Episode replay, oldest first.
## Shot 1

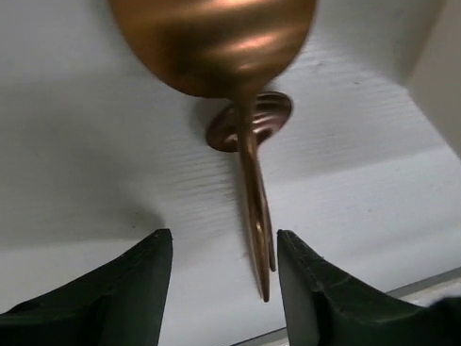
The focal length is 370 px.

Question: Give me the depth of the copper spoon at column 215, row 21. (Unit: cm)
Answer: 8.9

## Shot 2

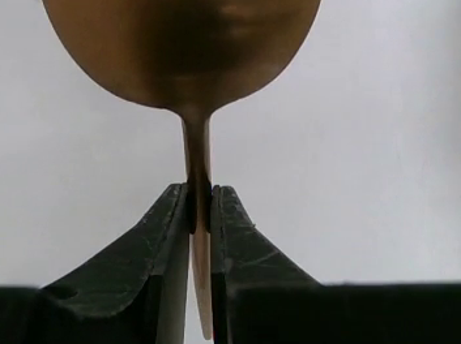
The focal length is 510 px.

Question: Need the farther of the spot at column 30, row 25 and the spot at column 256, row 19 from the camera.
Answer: spot at column 30, row 25

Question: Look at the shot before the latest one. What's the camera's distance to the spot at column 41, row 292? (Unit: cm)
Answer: 15.1

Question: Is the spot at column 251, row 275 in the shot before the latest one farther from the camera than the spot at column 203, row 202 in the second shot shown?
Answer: Yes.

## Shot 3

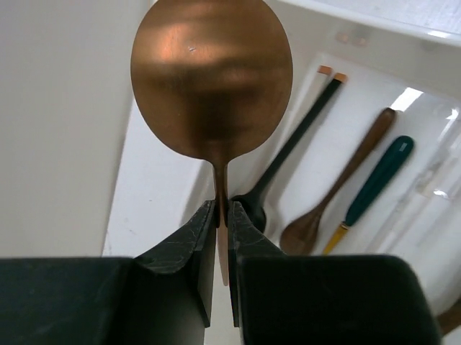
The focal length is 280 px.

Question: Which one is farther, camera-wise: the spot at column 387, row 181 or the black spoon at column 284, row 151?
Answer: black spoon at column 284, row 151

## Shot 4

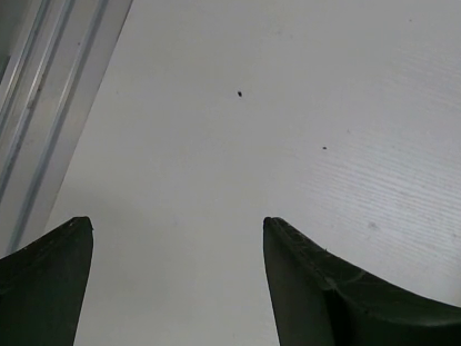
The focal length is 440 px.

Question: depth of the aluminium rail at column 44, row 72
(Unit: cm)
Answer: 38.6

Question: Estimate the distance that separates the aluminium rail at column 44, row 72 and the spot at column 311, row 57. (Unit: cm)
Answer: 23.8

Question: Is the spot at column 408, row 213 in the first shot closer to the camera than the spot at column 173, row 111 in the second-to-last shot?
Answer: No.

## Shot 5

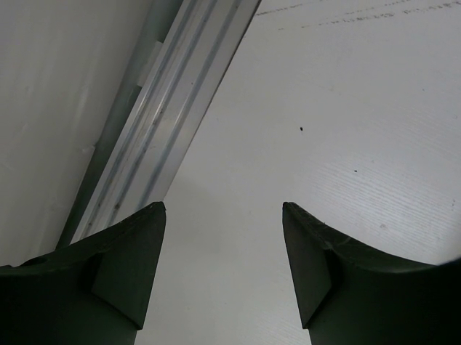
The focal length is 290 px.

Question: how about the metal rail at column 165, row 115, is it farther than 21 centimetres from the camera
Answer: Yes.

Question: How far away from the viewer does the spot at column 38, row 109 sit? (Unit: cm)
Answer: 29.1

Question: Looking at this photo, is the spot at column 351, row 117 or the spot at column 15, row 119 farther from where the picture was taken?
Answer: spot at column 351, row 117

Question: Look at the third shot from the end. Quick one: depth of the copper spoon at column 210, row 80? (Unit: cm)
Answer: 10.2

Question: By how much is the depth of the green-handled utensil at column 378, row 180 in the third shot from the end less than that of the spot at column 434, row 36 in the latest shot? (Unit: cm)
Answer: 11.9

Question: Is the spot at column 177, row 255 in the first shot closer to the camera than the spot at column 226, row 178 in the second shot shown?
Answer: Yes.

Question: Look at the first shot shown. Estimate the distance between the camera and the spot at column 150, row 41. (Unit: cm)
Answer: 8.9

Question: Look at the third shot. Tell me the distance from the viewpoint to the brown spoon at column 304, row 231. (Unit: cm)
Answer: 24.8

